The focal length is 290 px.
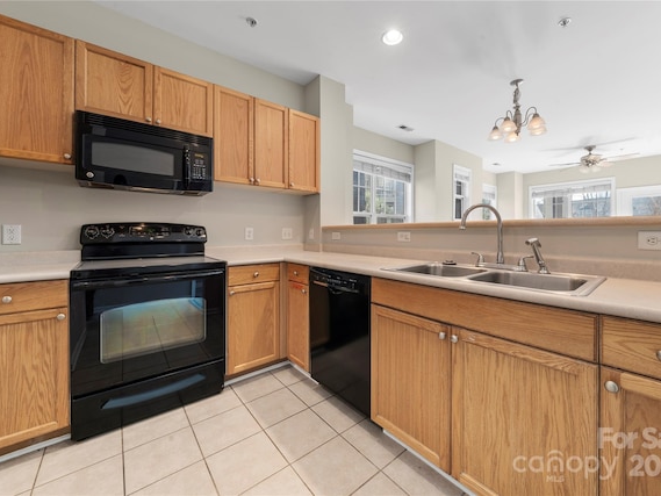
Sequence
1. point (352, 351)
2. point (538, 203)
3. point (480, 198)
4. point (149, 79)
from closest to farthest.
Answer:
point (352, 351) → point (149, 79) → point (480, 198) → point (538, 203)

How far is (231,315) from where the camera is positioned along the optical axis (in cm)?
208

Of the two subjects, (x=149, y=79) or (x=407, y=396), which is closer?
(x=407, y=396)

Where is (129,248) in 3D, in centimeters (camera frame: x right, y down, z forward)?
(-137, 0, 210)

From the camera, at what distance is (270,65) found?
8.99 feet

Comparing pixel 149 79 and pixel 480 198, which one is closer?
pixel 149 79

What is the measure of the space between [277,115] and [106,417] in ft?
7.82

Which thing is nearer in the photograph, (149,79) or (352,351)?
(352,351)

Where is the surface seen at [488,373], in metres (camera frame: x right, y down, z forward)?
(0.59, 0.46, 1.05)

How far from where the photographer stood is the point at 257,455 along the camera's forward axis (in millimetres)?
1460

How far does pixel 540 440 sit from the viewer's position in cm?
92

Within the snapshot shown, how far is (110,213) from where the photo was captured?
2.14 metres

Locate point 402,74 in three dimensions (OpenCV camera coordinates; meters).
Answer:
(0.73, -1.73, 2.89)

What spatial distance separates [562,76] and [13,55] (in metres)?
4.22

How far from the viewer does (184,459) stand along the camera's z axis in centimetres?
145

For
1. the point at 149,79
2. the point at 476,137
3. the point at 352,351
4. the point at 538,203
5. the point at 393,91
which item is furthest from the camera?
the point at 538,203

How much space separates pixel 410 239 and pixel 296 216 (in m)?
1.36

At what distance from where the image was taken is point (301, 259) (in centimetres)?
212

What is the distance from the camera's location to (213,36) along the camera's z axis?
2.38m

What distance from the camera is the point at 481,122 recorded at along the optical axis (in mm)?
4040

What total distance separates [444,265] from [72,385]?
2098 mm

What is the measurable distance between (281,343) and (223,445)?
0.85m

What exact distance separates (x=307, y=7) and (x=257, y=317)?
222cm
